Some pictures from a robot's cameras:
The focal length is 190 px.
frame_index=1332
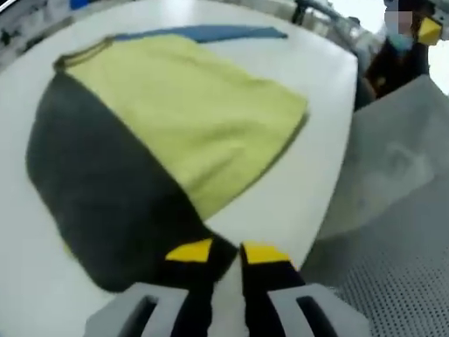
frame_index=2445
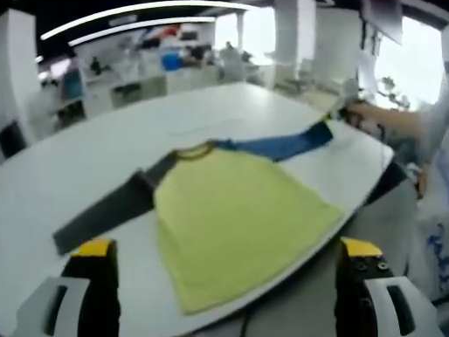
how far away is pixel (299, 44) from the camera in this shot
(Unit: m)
approximately 3.360 m
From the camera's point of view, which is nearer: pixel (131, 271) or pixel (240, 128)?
pixel (131, 271)
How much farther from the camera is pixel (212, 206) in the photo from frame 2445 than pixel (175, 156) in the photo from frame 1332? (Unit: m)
0.244 m
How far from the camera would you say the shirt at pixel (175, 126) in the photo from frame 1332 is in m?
approximately 0.171 m
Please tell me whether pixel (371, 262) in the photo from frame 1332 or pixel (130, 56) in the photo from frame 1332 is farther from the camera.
pixel (130, 56) in the photo from frame 1332
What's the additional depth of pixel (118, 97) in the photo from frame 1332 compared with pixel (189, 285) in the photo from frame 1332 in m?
approximately 0.117 m
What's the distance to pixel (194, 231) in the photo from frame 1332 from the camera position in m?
approximately 0.115 m
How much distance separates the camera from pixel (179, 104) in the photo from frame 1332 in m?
approximately 0.188 m
